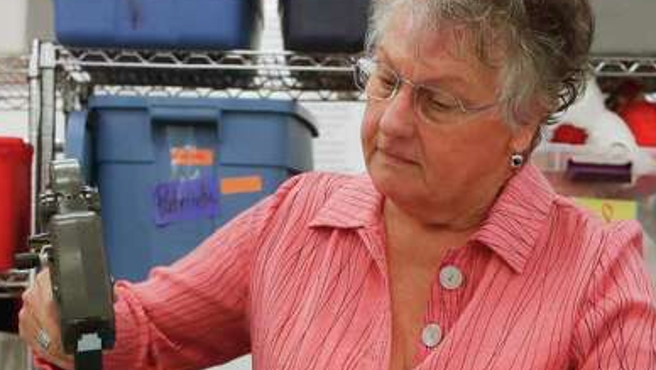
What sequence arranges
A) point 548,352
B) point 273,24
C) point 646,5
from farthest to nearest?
point 273,24
point 646,5
point 548,352

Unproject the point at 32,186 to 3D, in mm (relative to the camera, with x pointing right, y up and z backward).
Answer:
(-587, -6, -2442)

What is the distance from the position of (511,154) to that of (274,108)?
1.04 metres

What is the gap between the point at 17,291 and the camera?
258 centimetres

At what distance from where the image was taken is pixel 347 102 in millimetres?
3127

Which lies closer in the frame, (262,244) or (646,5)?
(262,244)

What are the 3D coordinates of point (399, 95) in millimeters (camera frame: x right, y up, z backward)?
(83, 102, -1377)

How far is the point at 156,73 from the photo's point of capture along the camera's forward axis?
274 cm

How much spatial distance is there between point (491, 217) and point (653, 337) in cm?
24

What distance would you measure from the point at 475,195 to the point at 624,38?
1.11 meters

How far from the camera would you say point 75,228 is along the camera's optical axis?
112 centimetres

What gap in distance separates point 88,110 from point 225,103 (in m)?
0.28

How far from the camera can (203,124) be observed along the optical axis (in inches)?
96.1

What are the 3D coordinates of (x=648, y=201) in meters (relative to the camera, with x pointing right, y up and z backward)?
(0.66, -0.03, -2.43)

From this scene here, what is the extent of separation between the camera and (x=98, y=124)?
2.46m

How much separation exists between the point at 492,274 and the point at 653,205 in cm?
113

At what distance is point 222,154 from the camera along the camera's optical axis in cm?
243

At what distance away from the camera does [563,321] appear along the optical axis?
53.4 inches

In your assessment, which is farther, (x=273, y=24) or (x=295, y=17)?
(x=273, y=24)

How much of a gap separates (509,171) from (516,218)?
0.24ft

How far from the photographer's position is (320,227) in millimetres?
1482

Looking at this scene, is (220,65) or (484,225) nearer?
(484,225)

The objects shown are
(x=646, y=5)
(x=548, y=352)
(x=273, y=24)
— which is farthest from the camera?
(x=273, y=24)
